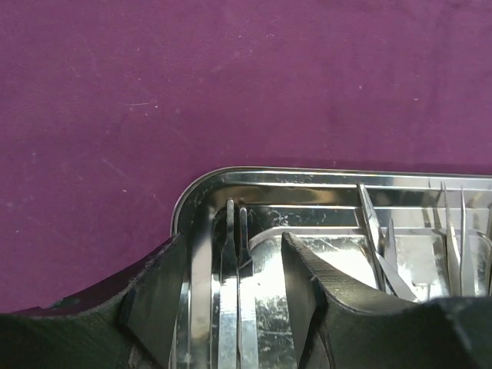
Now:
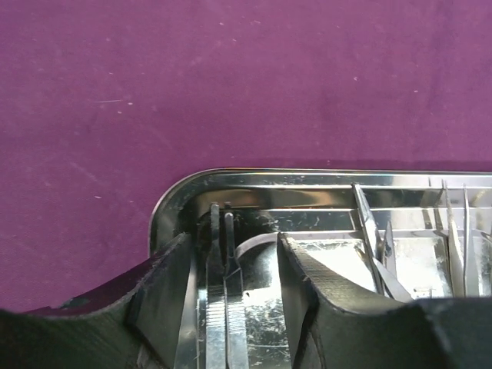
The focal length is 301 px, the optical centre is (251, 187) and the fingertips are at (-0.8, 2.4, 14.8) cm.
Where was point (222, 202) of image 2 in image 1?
[237, 198]
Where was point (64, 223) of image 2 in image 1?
[94, 213]
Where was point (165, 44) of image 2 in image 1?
[189, 54]
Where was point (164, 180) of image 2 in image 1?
[185, 176]
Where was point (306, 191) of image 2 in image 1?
[314, 190]
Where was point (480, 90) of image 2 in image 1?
[476, 99]
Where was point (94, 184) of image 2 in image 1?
[121, 179]
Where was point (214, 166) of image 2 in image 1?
[231, 164]
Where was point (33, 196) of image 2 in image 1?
[67, 188]
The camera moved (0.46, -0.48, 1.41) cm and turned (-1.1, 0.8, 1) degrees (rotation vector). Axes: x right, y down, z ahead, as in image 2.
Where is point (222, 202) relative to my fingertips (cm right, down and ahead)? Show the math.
In image 1: (237, 198)
Lens distortion: small
Corrected for the turn = (237, 198) rotated by (1.1, -0.8, -1) degrees = (233, 193)
Shift in x = 233 - 222 = 11 px
Pixels from centre = 233 - 251 = -18 px
Depth = (focal length * move right - pixels from centre * move ahead) / shift = (301 * 0.46 - (-18) * 1.41) / 11 = (138.46 - (-25.38)) / 11 = 163.84 / 11 = 14.9 cm
Right of the camera = (x - centre x) * depth / focal length = (222 - 251) * 14.9 / 301 = -1.4 cm
Down from the camera = (y - centre y) * depth / focal length = (202 - 187) * 14.9 / 301 = 0.7 cm
Offset = (right, down, depth) - fingertips = (-1.4, 0.7, 14.9) - (-0.8, 2.4, 14.8) = (-0.6, -1.7, 0.1) cm
Would closing now pinch that exact spot? maybe
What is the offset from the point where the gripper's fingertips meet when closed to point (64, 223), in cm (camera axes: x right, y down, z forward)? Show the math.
In image 1: (94, 213)
Lens distortion: small
Corrected for the turn = (94, 213) rotated by (1.1, -0.8, -1) degrees = (89, 210)
Shift in x = 89 - 64 = 25 px
Pixels from centre = 89 - 251 = -162 px
Depth = (focal length * move right - pixels from centre * move ahead) / shift = (301 * 0.46 - (-162) * 1.41) / 25 = (138.46 - (-228.42)) / 25 = 366.88 / 25 = 14.7 cm
Right of the camera = (x - centre x) * depth / focal length = (64 - 251) * 14.7 / 301 = -9.1 cm
Down from the camera = (y - centre y) * depth / focal length = (223 - 187) * 14.7 / 301 = 1.8 cm
Offset = (right, down, depth) - fingertips = (-9.1, 1.8, 14.7) - (-0.8, 2.4, 14.8) = (-8.3, -0.6, -0.1) cm
Would closing now pinch that exact spot? no
